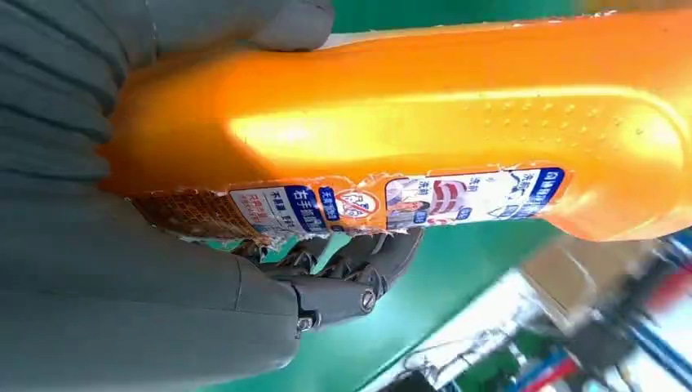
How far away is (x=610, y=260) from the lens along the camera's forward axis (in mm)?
605

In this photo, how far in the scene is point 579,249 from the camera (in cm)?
63.3

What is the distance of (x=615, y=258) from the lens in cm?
60.2

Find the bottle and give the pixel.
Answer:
[425, 123]

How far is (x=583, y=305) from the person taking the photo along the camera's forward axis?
1.994ft

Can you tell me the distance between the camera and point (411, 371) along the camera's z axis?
2.577 ft
